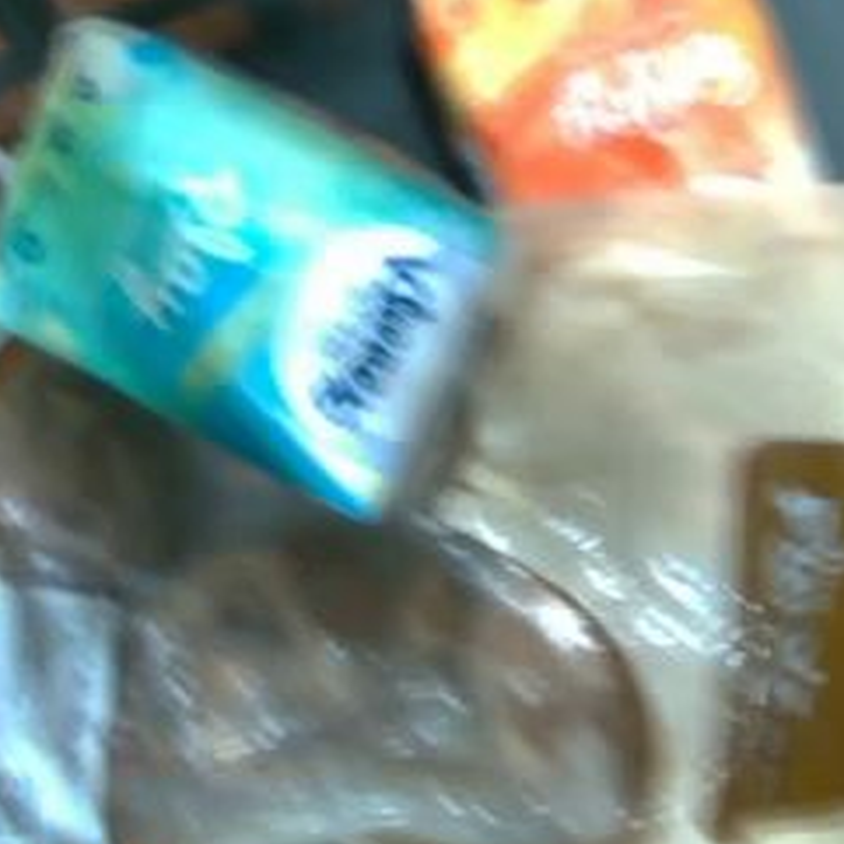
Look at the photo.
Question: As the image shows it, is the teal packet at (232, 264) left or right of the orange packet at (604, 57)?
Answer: Left.

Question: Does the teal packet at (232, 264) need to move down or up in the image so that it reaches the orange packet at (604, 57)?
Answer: Up.

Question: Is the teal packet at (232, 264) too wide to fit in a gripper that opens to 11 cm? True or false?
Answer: False.

